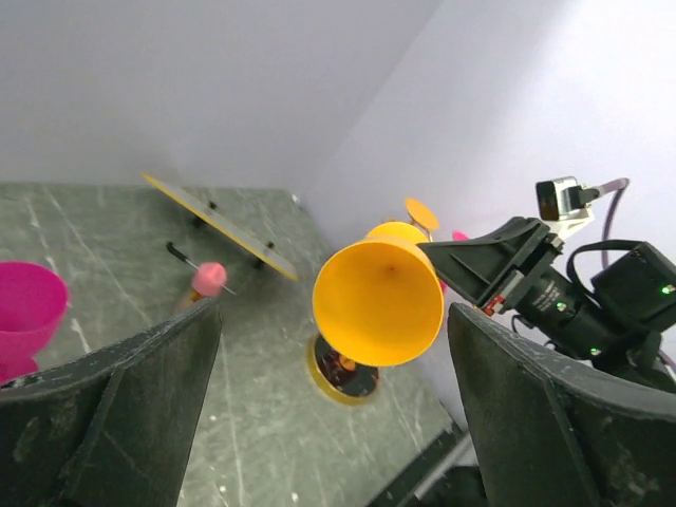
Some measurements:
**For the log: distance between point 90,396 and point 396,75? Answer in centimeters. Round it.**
Approximately 98 centimeters

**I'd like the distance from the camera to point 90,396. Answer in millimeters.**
Approximately 74 millimeters

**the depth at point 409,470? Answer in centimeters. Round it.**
Approximately 72 centimeters

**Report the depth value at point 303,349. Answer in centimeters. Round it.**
Approximately 77 centimeters

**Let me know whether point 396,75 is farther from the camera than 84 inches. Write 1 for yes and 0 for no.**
0

